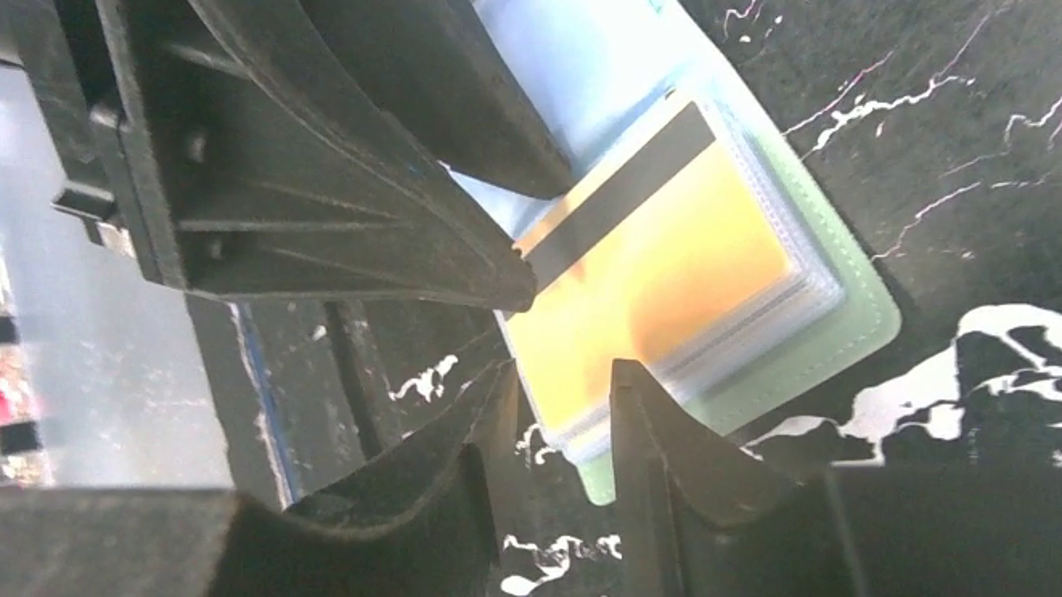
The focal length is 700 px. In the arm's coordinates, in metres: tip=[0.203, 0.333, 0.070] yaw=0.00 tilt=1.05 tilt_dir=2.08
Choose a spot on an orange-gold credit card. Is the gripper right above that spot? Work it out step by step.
Orange-gold credit card: pixel (657, 252)
Going straight down, the gripper lands at: (671, 345)
Error right in the image ≈ 0.007 m (measured in the arm's xy plane; from this camera angle, the point appears left of the landing spot)
Error up in the image ≈ 0.025 m
Image right, in the arm's axes = (cos(yaw), sin(yaw)) = (cos(0.00), sin(0.00)) = (1.000, 0.000)
Image up, in the arm's axes = (-sin(yaw), cos(yaw)) = (0.000, 1.000)
Move = error right * image right + error up * image up = 0.007 * (1.000, 0.000) + 0.025 * (0.000, 1.000) = (0.007, 0.025) m
Target = tip + move = (0.203, 0.333) + (0.007, 0.025) = (0.210, 0.358) m
Distance to move = sqrt(0.007^2 + 0.025^2) = 0.026 m
Lined up (within 0.02 m)? 0.026 >= 0.02, so no
